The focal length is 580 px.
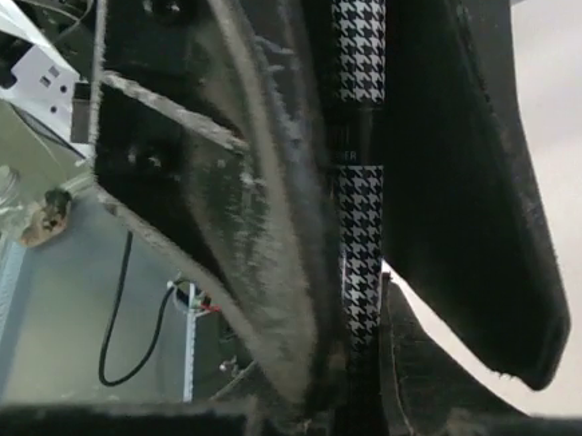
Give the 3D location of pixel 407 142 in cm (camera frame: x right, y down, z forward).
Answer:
(2.2, -1.4, 10.6)

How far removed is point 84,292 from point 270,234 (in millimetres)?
826

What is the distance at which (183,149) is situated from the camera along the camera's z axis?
0.093 meters

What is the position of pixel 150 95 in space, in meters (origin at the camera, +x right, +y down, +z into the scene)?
(-0.021, -0.019, 0.092)

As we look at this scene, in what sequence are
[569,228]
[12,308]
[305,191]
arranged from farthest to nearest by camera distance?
[12,308], [569,228], [305,191]

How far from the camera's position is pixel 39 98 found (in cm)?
47.9

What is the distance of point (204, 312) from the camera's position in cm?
69.9

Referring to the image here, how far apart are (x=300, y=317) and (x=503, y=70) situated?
58 mm

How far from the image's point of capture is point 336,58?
9.8 centimetres

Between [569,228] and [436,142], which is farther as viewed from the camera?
[569,228]

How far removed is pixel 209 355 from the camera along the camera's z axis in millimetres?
656

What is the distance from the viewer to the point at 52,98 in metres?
0.484

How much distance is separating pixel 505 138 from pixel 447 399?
0.138ft

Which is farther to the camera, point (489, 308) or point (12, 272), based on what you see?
point (12, 272)

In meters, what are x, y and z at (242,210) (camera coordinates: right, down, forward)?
(-0.006, -0.001, 0.080)

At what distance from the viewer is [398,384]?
3.22 inches

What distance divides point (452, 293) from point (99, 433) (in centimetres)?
7.1

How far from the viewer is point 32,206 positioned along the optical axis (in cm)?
96.0

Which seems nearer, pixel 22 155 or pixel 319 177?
pixel 319 177

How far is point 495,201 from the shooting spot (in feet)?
0.286

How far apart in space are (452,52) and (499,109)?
0.043ft

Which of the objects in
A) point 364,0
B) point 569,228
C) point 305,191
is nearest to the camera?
point 305,191
